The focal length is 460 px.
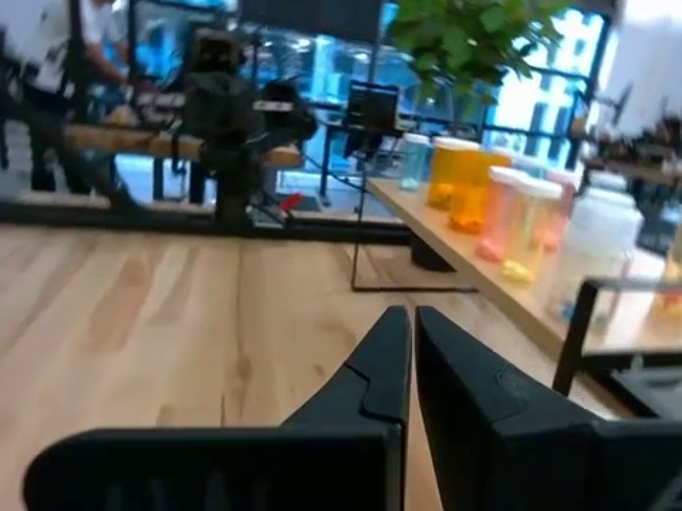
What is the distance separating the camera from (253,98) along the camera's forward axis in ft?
1.860

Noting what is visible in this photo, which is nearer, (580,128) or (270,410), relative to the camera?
(270,410)

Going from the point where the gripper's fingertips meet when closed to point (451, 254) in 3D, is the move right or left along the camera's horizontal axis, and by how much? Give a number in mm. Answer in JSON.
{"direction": "right", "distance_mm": 61}

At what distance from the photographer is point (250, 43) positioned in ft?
1.997

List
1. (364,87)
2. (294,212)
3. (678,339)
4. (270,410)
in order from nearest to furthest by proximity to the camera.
1. (678,339)
2. (270,410)
3. (294,212)
4. (364,87)

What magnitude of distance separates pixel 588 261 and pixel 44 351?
428 millimetres

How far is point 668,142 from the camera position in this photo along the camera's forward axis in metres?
3.474

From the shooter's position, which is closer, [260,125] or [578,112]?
[260,125]

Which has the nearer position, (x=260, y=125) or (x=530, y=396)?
(x=530, y=396)

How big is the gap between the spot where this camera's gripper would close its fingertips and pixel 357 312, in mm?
436

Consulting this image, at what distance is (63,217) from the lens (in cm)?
70.2

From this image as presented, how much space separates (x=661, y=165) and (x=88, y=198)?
12.516 feet

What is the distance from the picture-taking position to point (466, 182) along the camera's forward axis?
38.5cm

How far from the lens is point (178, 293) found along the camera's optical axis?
0.542 meters

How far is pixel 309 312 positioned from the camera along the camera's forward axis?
1.735 feet

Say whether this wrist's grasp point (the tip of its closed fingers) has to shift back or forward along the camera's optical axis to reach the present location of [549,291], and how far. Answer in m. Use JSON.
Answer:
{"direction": "forward", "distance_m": 0.155}

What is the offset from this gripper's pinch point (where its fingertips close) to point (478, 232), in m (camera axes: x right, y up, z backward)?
(0.092, 0.037, -0.259)

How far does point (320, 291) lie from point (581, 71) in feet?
15.070

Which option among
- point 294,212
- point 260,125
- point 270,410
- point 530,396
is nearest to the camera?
point 530,396

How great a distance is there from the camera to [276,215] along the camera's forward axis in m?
0.781

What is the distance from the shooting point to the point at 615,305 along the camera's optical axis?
10.05 inches

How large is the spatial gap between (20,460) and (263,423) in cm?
15.0

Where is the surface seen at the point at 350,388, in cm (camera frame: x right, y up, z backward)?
(0.1, -1.9, -6.8)

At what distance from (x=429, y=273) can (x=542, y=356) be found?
244 millimetres

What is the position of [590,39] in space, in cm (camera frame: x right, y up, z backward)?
(230.5, 200.4, -407.5)

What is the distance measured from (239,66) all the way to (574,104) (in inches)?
176.39

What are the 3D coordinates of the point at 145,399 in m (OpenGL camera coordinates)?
(-0.149, -0.111, -0.365)
